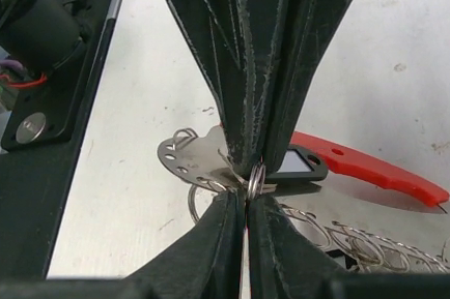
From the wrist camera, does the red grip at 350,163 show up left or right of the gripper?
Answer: right
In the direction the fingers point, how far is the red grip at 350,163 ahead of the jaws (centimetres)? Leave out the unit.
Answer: 4.8
